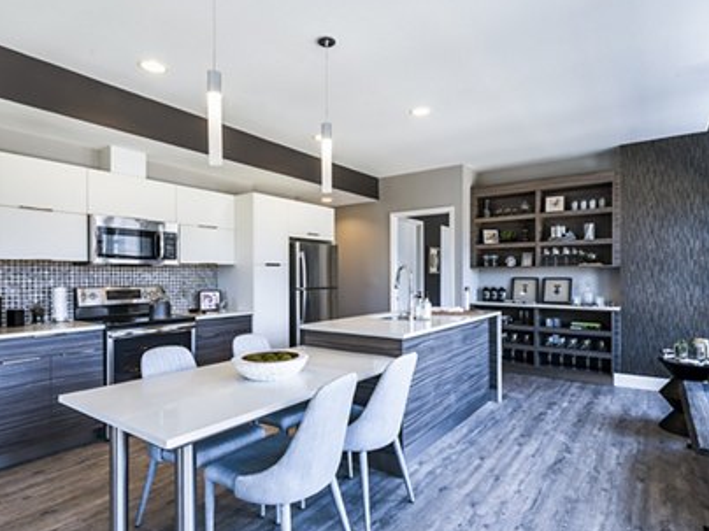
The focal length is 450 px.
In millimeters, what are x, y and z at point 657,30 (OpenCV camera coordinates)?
(1790, -1387, 2687)

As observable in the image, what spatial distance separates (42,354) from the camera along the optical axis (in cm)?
306

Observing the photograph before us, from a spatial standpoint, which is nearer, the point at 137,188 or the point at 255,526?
the point at 255,526

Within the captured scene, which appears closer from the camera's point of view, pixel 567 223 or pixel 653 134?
pixel 653 134

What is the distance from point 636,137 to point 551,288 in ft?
6.39

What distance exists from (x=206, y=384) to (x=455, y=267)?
4.36 meters

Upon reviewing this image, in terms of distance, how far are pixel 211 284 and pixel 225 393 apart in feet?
11.0

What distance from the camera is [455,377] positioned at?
3.67 meters

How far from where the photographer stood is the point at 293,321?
207 inches

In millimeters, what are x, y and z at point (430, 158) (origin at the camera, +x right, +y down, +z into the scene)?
(935, -1306, 5528)

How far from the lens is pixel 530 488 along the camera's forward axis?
268 centimetres

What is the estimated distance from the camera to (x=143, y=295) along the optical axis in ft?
14.4

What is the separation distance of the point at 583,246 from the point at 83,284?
5.50 metres

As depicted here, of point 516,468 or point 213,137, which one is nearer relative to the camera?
point 213,137

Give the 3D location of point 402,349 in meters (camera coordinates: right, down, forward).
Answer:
(0.31, 0.55, 2.88)

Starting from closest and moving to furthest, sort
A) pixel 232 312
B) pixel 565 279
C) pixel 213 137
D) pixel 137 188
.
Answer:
pixel 213 137 < pixel 137 188 < pixel 232 312 < pixel 565 279

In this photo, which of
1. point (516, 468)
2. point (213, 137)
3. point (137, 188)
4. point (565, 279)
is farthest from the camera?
point (565, 279)

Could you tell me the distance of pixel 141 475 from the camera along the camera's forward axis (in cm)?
284

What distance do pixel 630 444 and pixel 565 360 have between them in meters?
2.25

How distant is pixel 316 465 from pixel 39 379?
2.40m

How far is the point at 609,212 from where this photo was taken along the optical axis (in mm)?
5264

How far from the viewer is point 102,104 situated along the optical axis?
3.28 m

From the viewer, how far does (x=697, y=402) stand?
9.16ft
